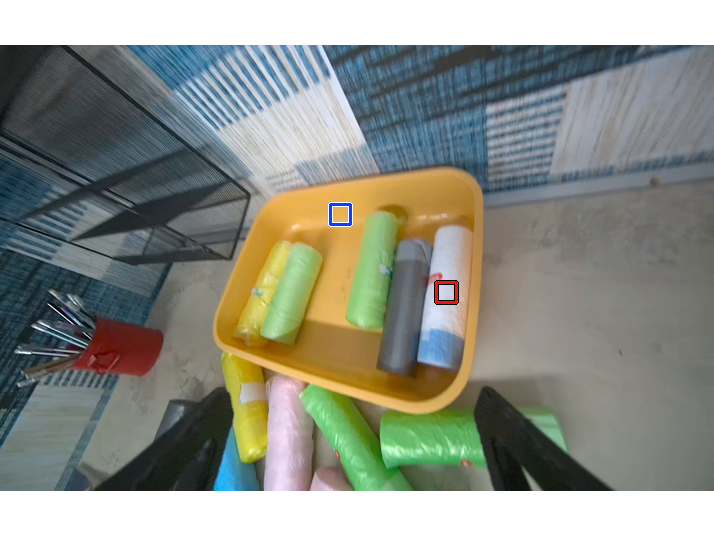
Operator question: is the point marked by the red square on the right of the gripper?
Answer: yes
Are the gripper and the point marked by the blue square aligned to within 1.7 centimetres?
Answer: no
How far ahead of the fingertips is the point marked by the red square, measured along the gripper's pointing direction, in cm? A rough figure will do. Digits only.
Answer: 16
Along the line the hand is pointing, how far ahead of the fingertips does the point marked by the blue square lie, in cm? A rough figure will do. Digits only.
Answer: 34
